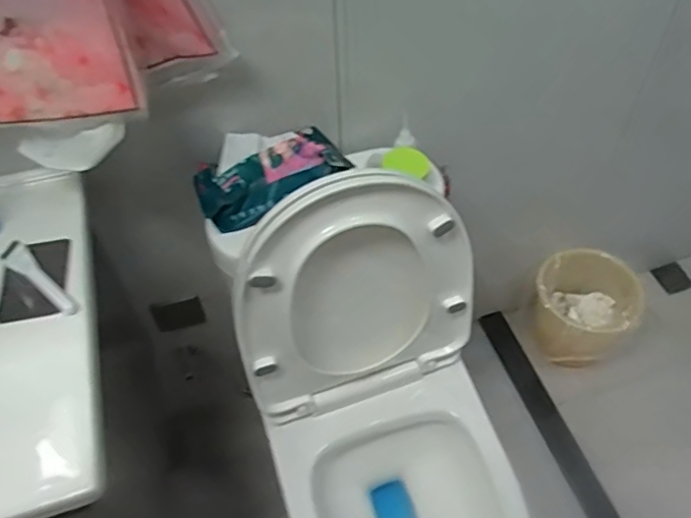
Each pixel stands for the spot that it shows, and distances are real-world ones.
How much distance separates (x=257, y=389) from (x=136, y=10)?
56.9cm

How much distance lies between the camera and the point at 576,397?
151.4 centimetres

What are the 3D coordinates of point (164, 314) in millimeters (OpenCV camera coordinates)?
(-354, 109, 1223)

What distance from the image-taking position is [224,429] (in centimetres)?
140.6

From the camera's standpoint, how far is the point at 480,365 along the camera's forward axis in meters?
1.560

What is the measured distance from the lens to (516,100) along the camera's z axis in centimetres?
107.8

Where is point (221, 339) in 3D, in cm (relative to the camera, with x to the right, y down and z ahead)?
(-26.0, 16.9, 130.9)

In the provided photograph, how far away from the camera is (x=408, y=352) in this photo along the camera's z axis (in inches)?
41.07

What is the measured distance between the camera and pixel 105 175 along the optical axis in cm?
91.3

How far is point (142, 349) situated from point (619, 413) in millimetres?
1133

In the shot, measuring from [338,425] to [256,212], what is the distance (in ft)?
1.341

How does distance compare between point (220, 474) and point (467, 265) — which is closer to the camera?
point (467, 265)

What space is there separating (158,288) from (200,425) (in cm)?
38.1

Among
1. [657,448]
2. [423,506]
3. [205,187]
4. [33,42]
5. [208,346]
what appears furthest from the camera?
[657,448]

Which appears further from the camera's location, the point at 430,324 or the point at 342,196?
the point at 430,324

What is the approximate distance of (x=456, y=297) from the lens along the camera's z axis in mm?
981

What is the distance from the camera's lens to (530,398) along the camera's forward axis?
1.518m

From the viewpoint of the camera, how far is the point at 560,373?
5.087ft

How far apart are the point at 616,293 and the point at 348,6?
3.576ft

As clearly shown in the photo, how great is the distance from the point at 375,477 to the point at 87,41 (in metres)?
0.911

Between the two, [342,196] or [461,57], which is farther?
[461,57]

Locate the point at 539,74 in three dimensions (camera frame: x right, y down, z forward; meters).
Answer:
(0.347, -0.329, 1.054)

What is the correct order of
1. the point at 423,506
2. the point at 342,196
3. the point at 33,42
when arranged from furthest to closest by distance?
the point at 423,506 > the point at 342,196 > the point at 33,42
